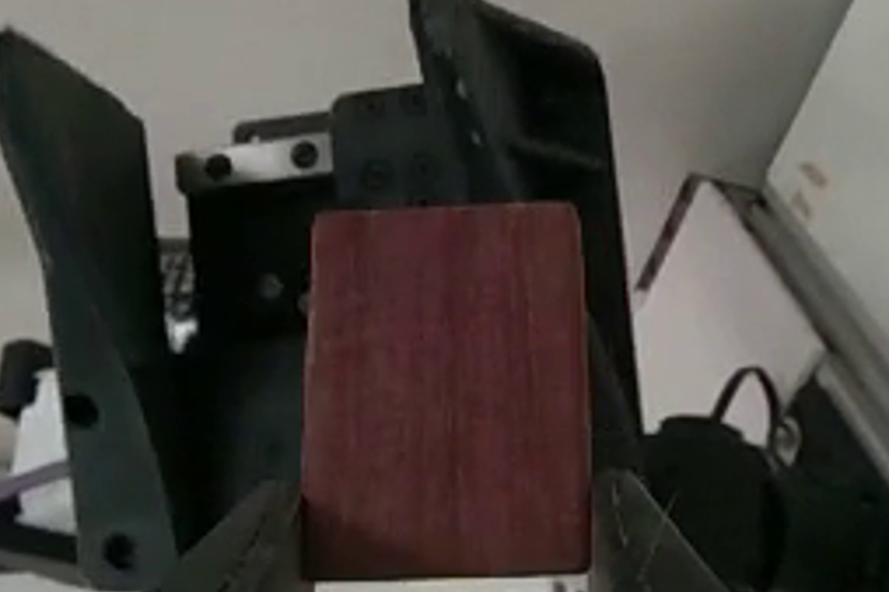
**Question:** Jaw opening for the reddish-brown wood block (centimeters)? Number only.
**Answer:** 3.0

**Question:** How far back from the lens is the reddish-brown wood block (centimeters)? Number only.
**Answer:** 14.7

